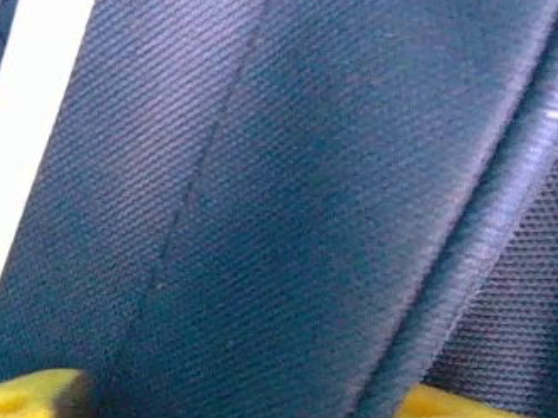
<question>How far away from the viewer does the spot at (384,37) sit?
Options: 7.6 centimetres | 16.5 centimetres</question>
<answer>7.6 centimetres</answer>
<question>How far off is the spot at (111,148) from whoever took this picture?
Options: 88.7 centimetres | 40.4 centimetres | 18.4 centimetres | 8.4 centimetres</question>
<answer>8.4 centimetres</answer>
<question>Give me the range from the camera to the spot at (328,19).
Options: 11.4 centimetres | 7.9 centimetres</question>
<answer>7.9 centimetres</answer>
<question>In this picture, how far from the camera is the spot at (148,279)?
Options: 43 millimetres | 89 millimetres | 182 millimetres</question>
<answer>89 millimetres</answer>
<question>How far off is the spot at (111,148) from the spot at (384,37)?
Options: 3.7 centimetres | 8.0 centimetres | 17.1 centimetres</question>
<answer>3.7 centimetres</answer>
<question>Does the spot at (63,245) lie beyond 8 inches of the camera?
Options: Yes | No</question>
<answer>No</answer>
